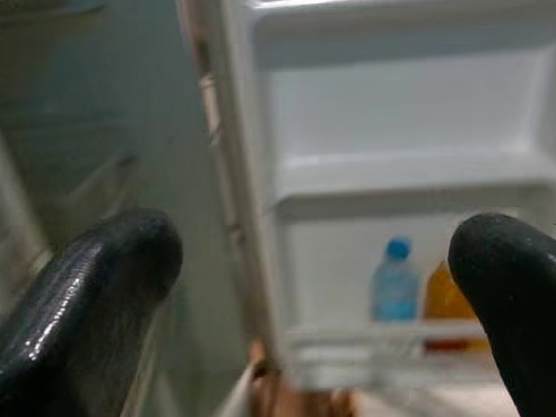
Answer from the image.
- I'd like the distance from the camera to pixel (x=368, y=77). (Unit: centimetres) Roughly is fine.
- Depth: 45 cm.
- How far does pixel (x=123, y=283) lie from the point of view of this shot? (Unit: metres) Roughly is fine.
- About 0.08 m.
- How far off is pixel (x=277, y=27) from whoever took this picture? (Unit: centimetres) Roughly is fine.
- Roughly 42 cm from the viewpoint.
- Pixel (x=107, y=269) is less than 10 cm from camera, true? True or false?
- True
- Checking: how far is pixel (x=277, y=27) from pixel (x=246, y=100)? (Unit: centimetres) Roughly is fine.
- ~7 cm
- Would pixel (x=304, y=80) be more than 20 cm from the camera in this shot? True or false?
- True
